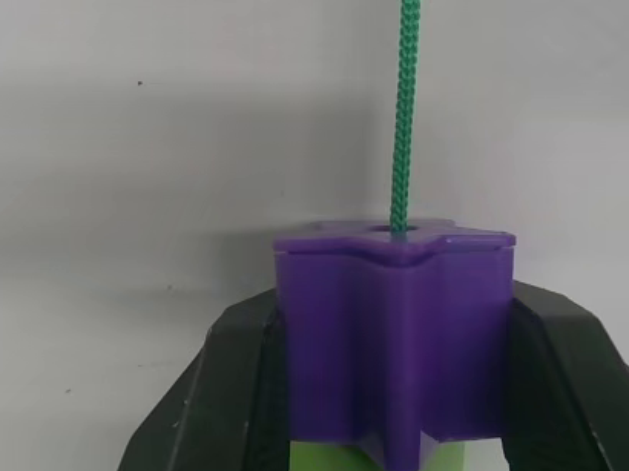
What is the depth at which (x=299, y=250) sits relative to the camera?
8.3 centimetres

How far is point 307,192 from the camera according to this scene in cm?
10.8

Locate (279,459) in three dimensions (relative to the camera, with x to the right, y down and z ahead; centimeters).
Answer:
(-0.4, 2.9, 7.7)

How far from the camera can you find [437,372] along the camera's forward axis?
3.15 inches

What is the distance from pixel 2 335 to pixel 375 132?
7.9 cm

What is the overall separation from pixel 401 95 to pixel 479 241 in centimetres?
3.4

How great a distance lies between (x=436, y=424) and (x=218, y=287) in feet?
0.16

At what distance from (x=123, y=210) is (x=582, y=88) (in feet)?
0.28

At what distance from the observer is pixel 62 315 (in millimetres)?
114

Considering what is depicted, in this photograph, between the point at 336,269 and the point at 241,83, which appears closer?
the point at 336,269

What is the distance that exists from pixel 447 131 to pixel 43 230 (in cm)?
7.5

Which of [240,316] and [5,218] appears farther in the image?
[5,218]

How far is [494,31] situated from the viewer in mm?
104

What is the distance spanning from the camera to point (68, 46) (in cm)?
10.6

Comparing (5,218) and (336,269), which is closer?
(336,269)

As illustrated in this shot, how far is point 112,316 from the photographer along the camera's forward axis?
114 millimetres

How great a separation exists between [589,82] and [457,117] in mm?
24

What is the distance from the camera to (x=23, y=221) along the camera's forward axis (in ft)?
0.36

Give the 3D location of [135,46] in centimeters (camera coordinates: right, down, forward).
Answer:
(-3.1, -3.2, 10.5)

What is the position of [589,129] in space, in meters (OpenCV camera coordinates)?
(0.049, -0.019, 0.107)

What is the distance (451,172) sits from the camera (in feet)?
0.36
